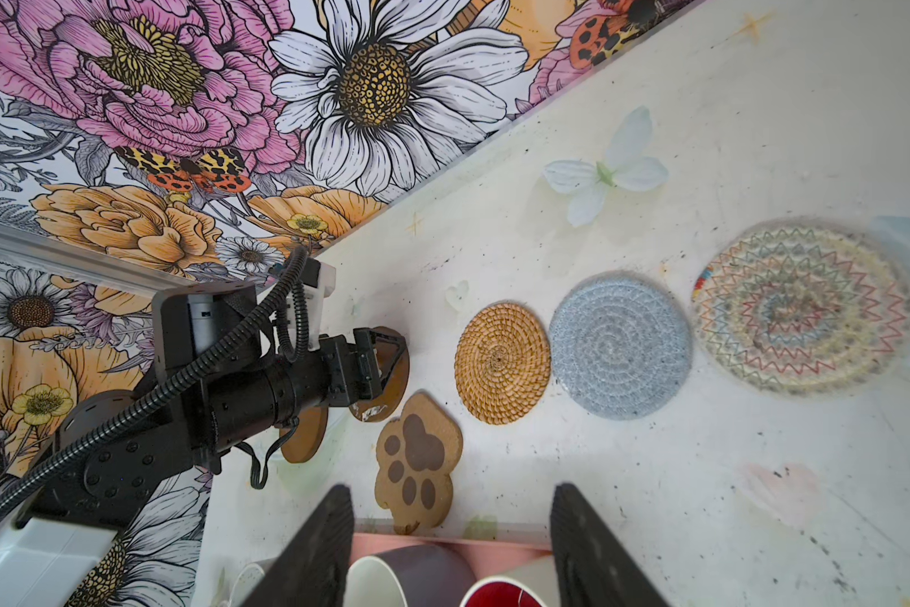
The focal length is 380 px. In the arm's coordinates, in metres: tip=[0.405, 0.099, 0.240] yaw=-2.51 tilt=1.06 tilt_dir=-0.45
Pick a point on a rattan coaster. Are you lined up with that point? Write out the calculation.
Rattan coaster: pixel (501, 358)
Spot straight below the gripper: (668, 478)
Offset right in the picture ≈ -0.123 m
Offset up in the picture ≈ 0.096 m
Picture right, in the arm's axes = (cos(yaw), sin(yaw)) = (cos(-2.51), sin(-2.51)) = (-0.807, -0.590)
Picture up, in the arm's axes = (-sin(yaw), cos(yaw)) = (0.590, -0.807)
Move = offset right × picture right + offset up × picture up = -0.123 × (-0.807, -0.590) + 0.096 × (0.590, -0.807) = (0.156, -0.005) m
Target = tip + move = (0.405, 0.099) + (0.156, -0.005) = (0.561, 0.094) m
Length of the move = √(0.156² + (-0.005)²) = 0.156 m
Lined up (within 0.02 m)? 0.156 ≥ 0.02, so no
